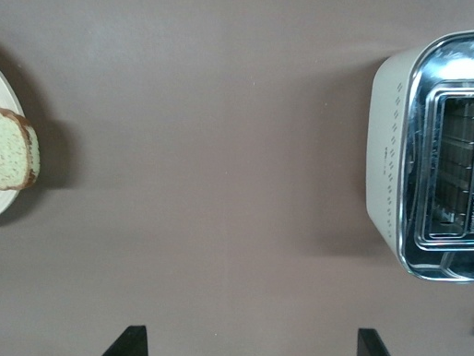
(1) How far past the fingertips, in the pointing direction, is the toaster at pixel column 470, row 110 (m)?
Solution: Looks like 0.202 metres.
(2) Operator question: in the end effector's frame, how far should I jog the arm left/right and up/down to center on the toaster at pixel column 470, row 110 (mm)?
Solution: The gripper should go 203 millimetres right and 132 millimetres up.
